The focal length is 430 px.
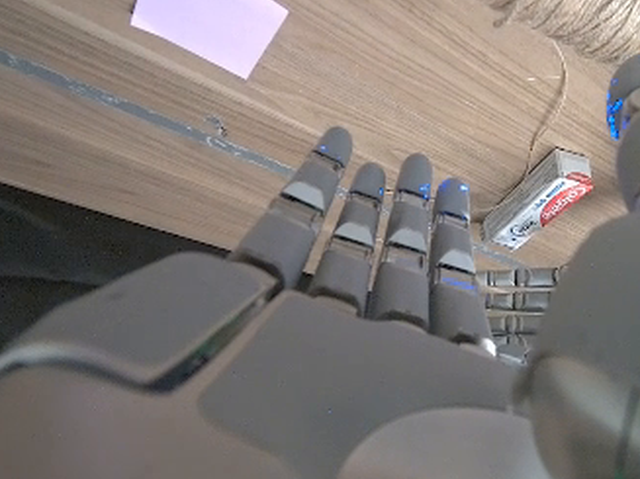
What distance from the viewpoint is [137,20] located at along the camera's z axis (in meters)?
0.327

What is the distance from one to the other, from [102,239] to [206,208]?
15.2 cm

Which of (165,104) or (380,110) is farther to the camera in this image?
(165,104)

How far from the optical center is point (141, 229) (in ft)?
2.180

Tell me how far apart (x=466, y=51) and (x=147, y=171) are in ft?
1.227

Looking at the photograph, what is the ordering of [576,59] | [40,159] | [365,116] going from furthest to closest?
[40,159]
[365,116]
[576,59]

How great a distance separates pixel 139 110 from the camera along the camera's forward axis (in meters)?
0.430

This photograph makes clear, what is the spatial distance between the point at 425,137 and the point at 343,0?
0.449ft

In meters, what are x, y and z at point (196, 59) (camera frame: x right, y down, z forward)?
(-0.086, -0.125, 0.355)

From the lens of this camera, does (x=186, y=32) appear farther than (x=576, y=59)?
Yes

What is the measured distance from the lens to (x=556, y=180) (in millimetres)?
338

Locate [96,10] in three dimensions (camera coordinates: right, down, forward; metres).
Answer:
(-0.143, -0.144, 0.339)

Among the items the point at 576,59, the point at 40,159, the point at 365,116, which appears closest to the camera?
the point at 576,59

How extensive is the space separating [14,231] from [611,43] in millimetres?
659

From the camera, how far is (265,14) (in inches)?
11.80

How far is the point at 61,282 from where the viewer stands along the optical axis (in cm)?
62.0

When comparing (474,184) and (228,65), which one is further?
(474,184)

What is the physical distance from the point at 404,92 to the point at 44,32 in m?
0.260

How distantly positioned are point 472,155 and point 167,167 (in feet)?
1.055

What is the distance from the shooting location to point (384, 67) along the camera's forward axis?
31.5 centimetres

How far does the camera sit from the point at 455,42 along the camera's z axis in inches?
10.94

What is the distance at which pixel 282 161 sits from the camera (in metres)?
0.457

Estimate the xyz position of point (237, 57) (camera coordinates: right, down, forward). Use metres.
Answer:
(-0.055, -0.123, 0.339)
